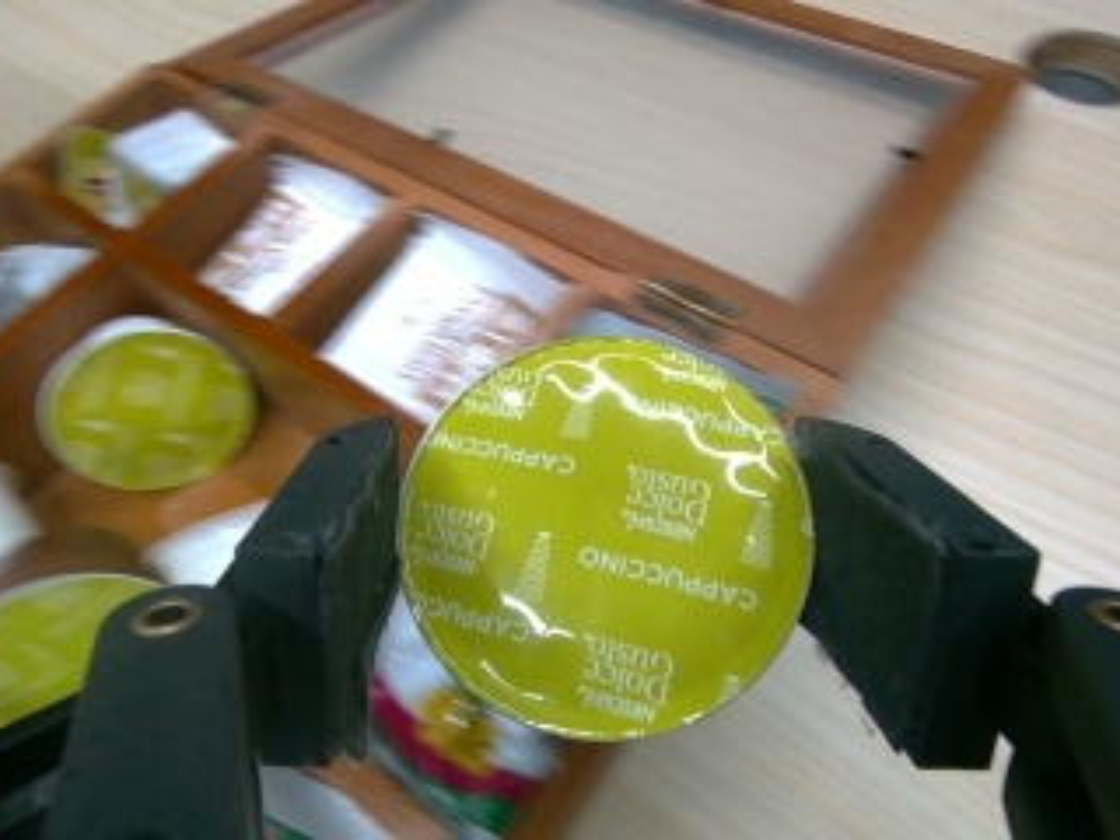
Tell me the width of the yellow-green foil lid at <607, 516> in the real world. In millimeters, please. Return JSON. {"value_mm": 45}
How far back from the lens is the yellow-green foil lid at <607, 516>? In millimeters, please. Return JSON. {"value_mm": 82}
